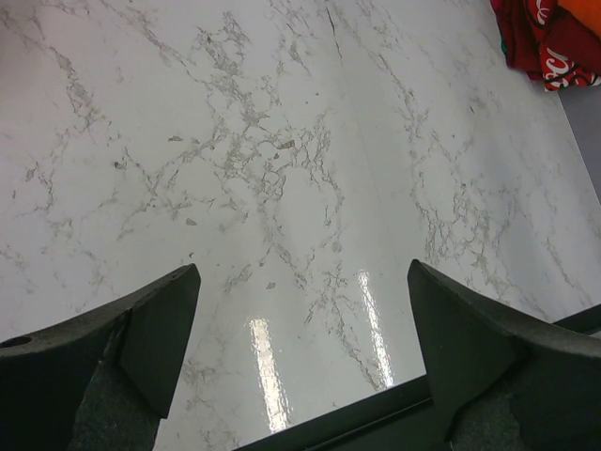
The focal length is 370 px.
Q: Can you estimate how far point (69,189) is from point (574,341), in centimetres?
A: About 37.8 centimetres apart.
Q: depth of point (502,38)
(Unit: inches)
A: Its depth is about 27.5 inches.
